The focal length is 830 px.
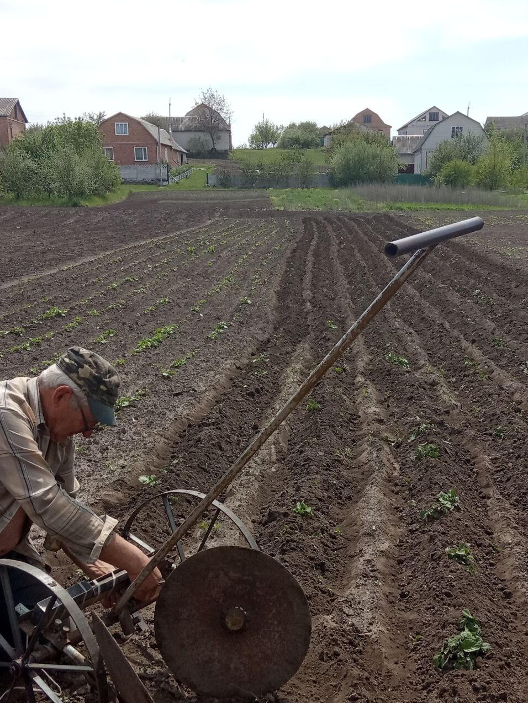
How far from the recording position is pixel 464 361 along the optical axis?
12.5 meters

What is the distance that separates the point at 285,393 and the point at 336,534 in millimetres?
4627

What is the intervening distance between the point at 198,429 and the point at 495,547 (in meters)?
3.90

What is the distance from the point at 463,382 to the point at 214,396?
11.3 feet

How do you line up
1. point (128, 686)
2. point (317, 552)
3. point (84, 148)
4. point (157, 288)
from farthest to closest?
point (84, 148) → point (157, 288) → point (317, 552) → point (128, 686)

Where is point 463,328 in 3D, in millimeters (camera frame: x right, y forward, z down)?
(3714, 15528, -425)

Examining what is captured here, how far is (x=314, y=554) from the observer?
6138mm

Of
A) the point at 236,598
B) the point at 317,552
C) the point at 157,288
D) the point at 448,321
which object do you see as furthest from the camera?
the point at 157,288

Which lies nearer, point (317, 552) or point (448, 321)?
point (317, 552)

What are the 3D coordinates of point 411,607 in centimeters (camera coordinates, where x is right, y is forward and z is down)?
(101, 554, 176)

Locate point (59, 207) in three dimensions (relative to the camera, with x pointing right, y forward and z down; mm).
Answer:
(-13513, 57094, -9422)

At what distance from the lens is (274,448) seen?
874 centimetres

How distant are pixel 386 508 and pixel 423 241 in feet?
13.5

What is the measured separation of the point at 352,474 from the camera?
810 centimetres

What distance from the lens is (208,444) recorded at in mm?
8684

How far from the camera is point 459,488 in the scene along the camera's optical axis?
7.44 metres

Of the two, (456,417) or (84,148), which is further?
(84,148)

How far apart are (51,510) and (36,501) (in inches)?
3.1

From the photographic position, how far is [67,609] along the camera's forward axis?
11.8ft

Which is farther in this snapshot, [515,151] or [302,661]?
[515,151]

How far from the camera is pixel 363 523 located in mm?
6782

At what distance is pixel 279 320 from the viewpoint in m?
16.3

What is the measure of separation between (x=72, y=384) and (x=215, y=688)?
1785 millimetres
